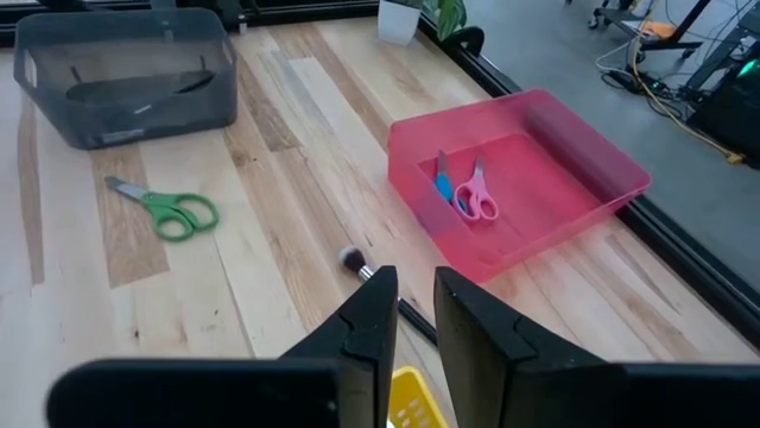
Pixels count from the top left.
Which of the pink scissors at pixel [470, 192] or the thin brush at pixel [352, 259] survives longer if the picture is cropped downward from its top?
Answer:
The thin brush.
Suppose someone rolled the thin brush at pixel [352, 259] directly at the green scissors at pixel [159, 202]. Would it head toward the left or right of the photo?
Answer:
Left.
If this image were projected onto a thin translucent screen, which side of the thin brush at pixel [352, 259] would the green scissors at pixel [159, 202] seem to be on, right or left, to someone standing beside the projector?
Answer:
Left.
